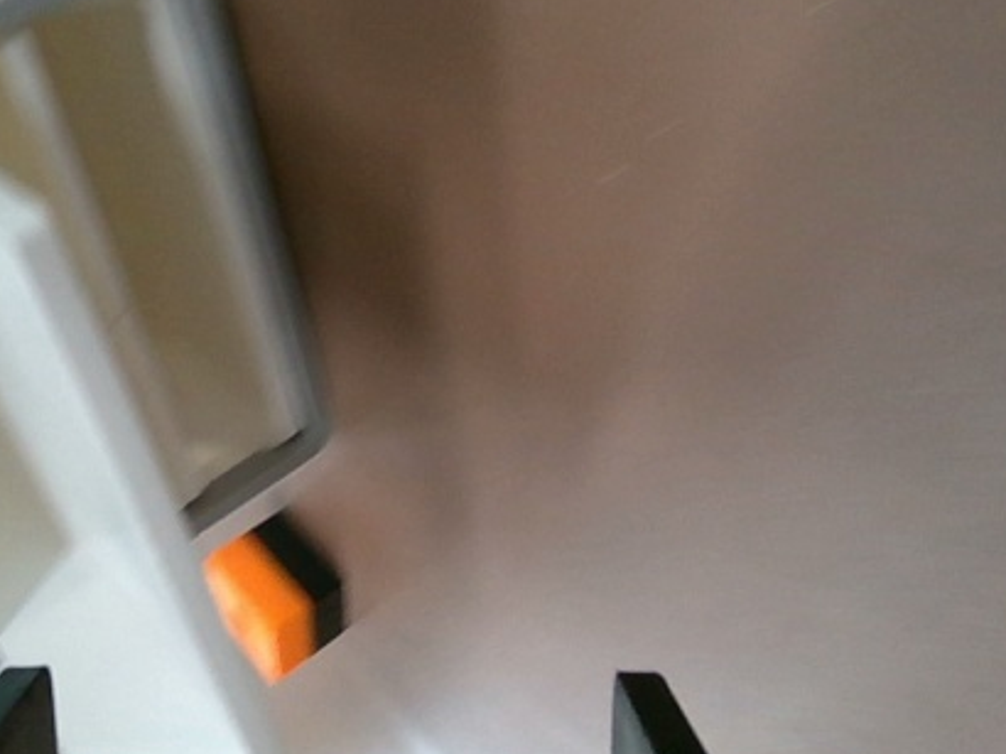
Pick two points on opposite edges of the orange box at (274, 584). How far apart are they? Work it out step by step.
Real span ≈ 9.5 cm
Opposite edges: (243, 535), (316, 651)
Span in pixels = sqrt((316 - 243)^2 + (651 - 535)^2) = 137 px
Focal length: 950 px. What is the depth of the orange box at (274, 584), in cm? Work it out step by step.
Depth = focal length * real span / span in pixels = 950 * 9.5 / 137 = 65.9 cm
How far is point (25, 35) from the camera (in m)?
0.369
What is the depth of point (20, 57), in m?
0.371
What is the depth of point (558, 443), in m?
0.374
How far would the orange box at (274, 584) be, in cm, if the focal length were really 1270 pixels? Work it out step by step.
Depth = focal length * real span / span in pixels = 1270 * 9.5 / 137 = 88.1 cm
